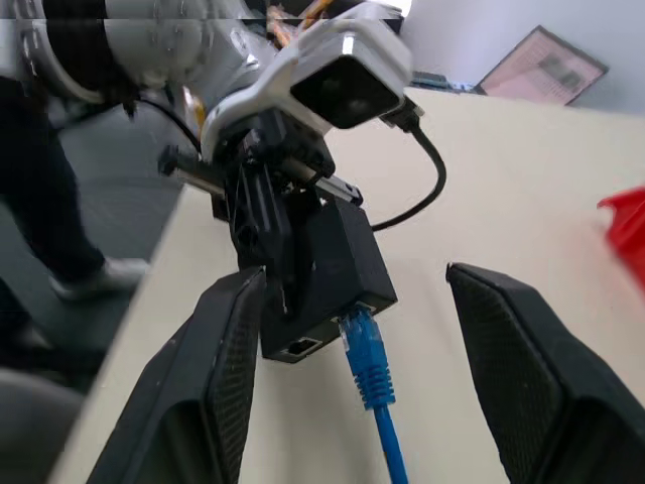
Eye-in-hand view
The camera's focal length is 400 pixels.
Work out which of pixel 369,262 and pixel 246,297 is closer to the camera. pixel 246,297
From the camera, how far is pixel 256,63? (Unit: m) 0.218
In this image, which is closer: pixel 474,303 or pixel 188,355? pixel 188,355
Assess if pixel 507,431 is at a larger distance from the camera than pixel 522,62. No
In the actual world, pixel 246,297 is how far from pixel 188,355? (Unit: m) 0.019
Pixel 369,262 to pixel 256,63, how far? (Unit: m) 0.142
